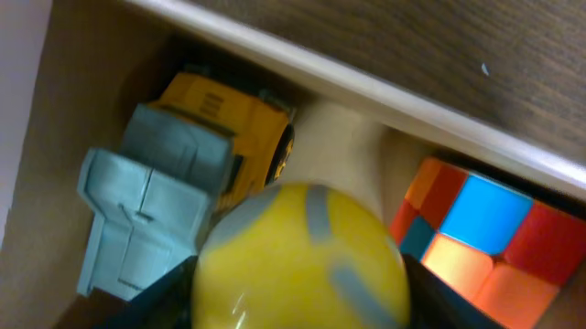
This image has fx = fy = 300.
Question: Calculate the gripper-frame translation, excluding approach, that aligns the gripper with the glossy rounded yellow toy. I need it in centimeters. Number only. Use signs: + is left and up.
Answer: [-0.3, 2.1]

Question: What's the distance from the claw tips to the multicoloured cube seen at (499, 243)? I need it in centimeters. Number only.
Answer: 7.9

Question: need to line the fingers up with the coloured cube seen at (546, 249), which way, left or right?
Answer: right

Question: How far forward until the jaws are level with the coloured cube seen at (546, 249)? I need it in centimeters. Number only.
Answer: 1.3

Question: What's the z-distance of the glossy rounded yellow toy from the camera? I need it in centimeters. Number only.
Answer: 6.8

